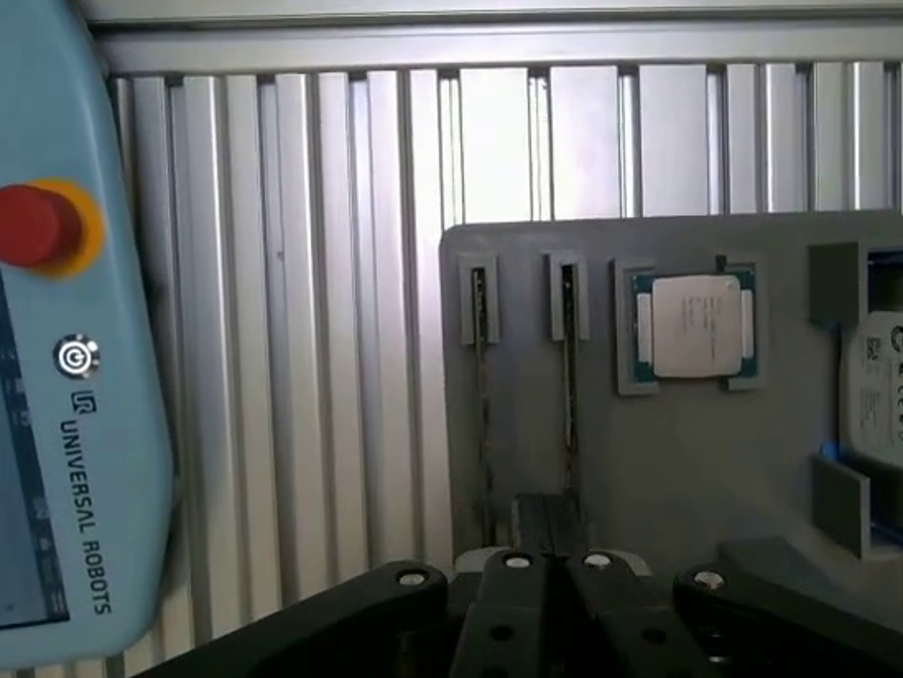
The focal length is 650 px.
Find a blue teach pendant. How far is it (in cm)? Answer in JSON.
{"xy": [51, 408], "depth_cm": 24.8}
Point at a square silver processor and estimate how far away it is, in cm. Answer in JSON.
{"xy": [696, 326], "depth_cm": 27.1}
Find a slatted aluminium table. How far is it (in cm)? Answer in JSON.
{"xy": [300, 326], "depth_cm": 28.8}
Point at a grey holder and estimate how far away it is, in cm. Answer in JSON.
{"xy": [676, 474], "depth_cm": 28.6}
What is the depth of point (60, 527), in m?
0.25
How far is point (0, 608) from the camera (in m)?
0.26
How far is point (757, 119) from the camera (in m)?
0.29
